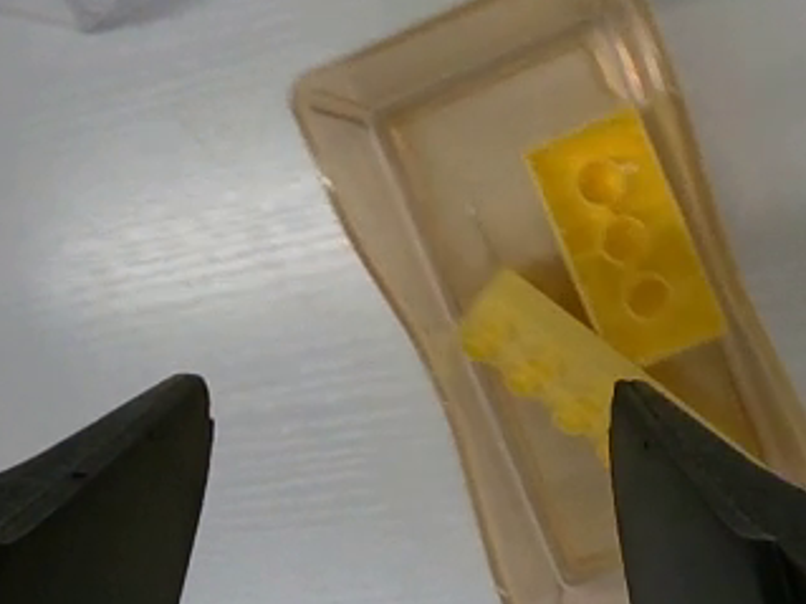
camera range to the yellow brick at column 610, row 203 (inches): 10.0
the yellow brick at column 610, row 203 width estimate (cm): 3.1
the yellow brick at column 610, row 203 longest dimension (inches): 2.4
